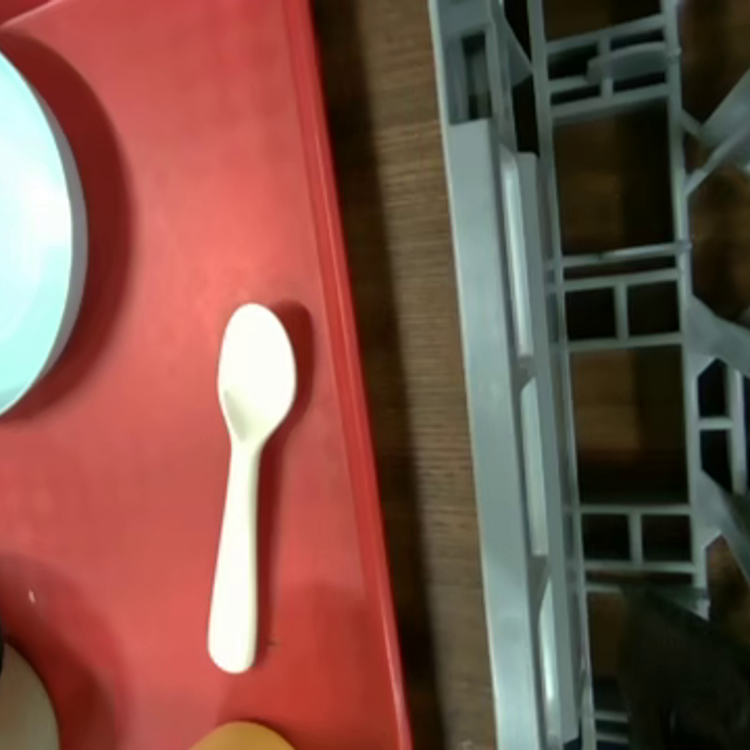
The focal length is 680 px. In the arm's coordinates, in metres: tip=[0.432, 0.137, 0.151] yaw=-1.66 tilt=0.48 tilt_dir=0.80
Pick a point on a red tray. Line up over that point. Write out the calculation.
Red tray: pixel (53, 507)
Going straight down, the gripper lands at: (476, 419)
Gap right in the picture ≈ -0.200 m
Gap up in the picture ≈ -0.061 m
Picture right, in the arm's axes = (cos(yaw), sin(yaw)) = (cos(-1.66), sin(-1.66)) = (-0.089, -0.996)
Picture up, in the arm's axes = (-sin(yaw), cos(yaw)) = (0.996, -0.089)
Move = gap right * picture right + gap up * picture up = -0.200 * (-0.089, -0.996) + (-0.061) * (0.996, -0.089) = (-0.043, 0.205) m
New position = tip + move = (0.432, 0.137) + (-0.043, 0.205) = (0.389, 0.342) m
Length of the move = sqrt((-0.043)^2 + 0.205^2) = 0.209 m
Lined up before the move (within 0.02 m)? 0.209 >= 0.02, so no
